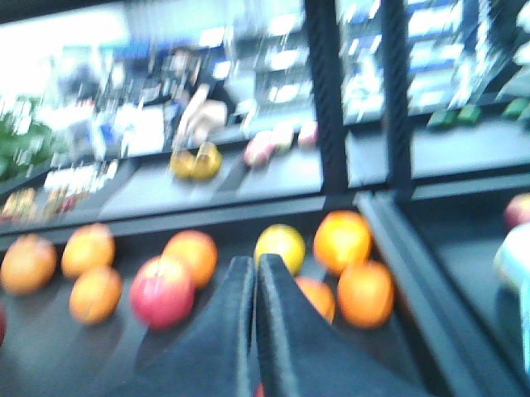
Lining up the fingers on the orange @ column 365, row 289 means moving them 14.8cm right and 25.2cm down.
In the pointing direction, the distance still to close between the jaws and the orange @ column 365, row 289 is 33.7cm.
